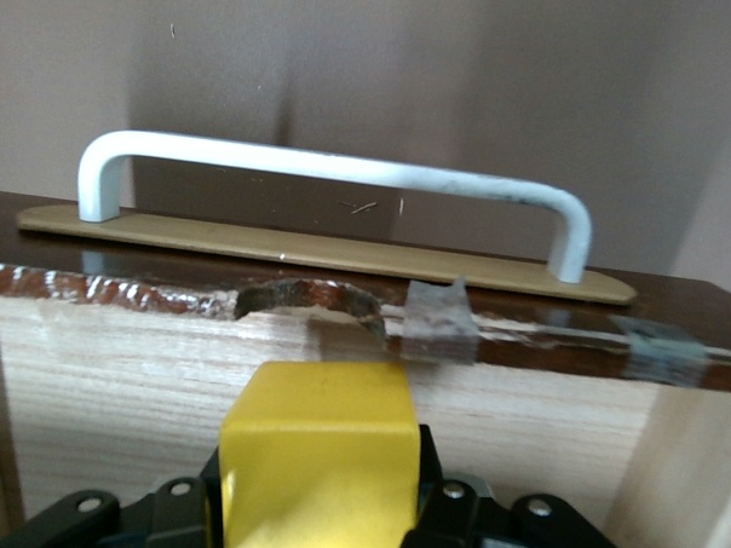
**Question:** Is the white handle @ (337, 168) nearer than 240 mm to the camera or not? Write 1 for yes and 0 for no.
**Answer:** 1

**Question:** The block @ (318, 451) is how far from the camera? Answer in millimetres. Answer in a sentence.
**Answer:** The camera sees the block @ (318, 451) at a depth of 119 mm.

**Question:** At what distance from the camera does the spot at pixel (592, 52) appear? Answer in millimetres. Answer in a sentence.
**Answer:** Seen from the camera, the spot at pixel (592, 52) lies at a depth of 266 mm.

